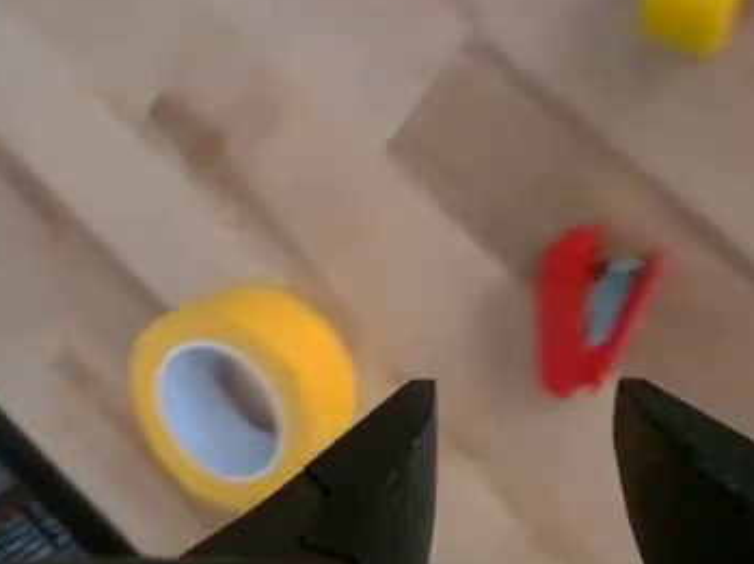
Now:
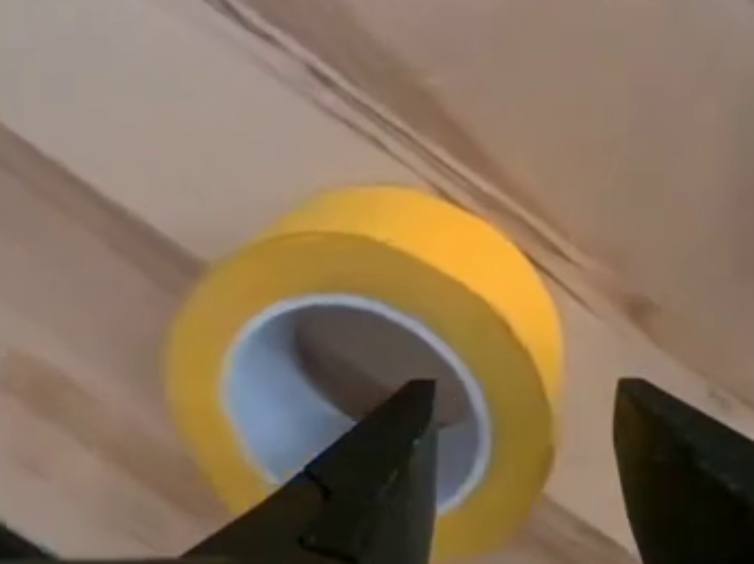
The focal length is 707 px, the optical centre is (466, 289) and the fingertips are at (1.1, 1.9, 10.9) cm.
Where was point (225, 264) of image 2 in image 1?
[173, 314]
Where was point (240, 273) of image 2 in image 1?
[176, 320]
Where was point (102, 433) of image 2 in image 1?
[115, 411]
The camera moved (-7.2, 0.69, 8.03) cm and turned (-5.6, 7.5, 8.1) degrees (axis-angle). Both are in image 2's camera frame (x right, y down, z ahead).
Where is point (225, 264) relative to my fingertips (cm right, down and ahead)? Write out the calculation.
Same point in image 1: (173, 314)
Lens distortion: small
With the camera's turn undone = (173, 314) rotated by (5.6, -7.5, -8.1) degrees = (61, 295)
Parallax in x = 61 - 225 = -164 px
Pixels from centre = 61 - 466 = -405 px
Depth = (focal length * move right - pixels from centre * move ahead) / parallax = (707 * (-7.2) - (-405) * 8.03) / (-164) = (-5090.4 - (-3252.15)) / (-164) = -1838.25 / (-164) = 11.2 cm
Right of the camera = (x - centre x) * depth / focal length = (225 - 466) * 11.2 / 707 = -3.8 cm
Down from the camera = (y - centre y) * depth / focal length = (264 - 289) * 11.2 / 707 = -0.4 cm
From the fingertips = (right, down, depth) - fingertips = (-3.8, -0.4, 11.2) - (1.1, 1.9, 10.9) = (-4.9, -2.3, 0.3) cm
Between the fingers? no
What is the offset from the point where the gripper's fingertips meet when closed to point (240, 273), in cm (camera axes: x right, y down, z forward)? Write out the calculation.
Same point in image 1: (176, 320)
Lens distortion: small
With the camera's turn undone = (176, 320) rotated by (5.6, -7.5, -8.1) degrees = (65, 301)
Parallax in x = 65 - 240 = -175 px
Pixels from centre = 65 - 466 = -401 px
Depth = (focal length * move right - pixels from centre * move ahead) / parallax = (707 * (-7.2) - (-401) * 8.03) / (-175) = (-5090.4 - (-3220.03)) / (-175) = -1870.37 / (-175) = 10.7 cm
Right of the camera = (x - centre x) * depth / focal length = (240 - 466) * 10.7 / 707 = -3.4 cm
Down from the camera = (y - centre y) * depth / focal length = (273 - 289) * 10.7 / 707 = -0.2 cm
From the fingertips = (right, down, depth) - fingertips = (-3.4, -0.2, 10.7) - (1.1, 1.9, 10.9) = (-4.5, -2.1, -0.2) cm
Between the fingers? no
